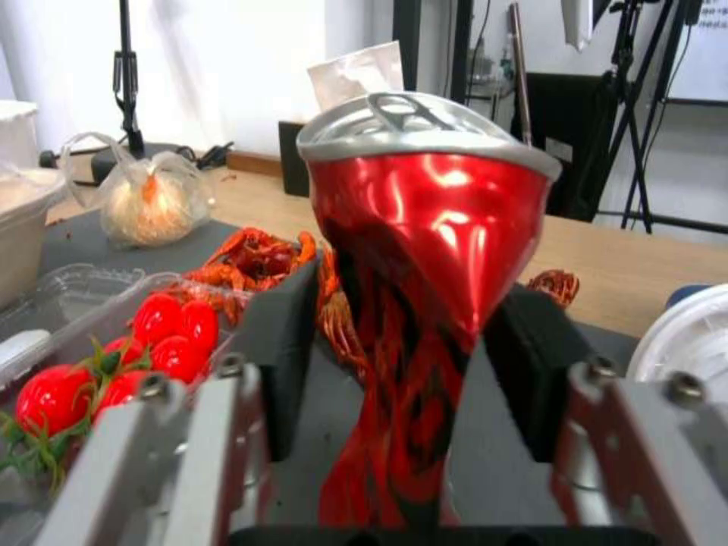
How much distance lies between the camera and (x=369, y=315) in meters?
0.10

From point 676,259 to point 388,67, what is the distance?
0.37 metres

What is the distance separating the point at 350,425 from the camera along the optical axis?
209 mm

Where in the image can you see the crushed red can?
(421,250)

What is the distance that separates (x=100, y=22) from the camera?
761mm

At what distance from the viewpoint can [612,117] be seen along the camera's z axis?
162.7cm

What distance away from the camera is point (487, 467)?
0.619 ft

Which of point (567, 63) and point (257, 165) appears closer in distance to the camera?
point (257, 165)

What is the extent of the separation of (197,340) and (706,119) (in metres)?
2.54

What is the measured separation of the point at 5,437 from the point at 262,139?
0.52 metres

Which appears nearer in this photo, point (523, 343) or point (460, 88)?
point (523, 343)

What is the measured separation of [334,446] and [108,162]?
569mm

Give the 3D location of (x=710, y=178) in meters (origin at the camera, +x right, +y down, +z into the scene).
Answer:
(1.829, -0.379, 1.922)

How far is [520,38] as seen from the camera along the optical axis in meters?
2.10

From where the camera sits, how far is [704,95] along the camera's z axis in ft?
5.47

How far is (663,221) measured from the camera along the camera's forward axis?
79.92 inches

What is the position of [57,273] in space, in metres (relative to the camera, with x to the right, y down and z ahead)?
(-0.283, 0.000, 0.331)

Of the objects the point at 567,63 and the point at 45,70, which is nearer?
the point at 45,70
